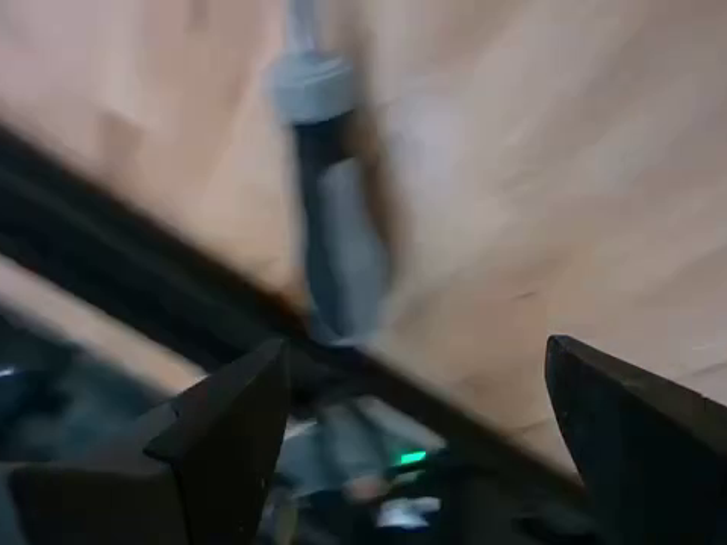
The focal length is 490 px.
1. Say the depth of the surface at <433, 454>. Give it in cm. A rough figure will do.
24 centimetres
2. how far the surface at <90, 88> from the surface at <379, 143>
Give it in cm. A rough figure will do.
10 centimetres
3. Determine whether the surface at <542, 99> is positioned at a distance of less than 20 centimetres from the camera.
yes
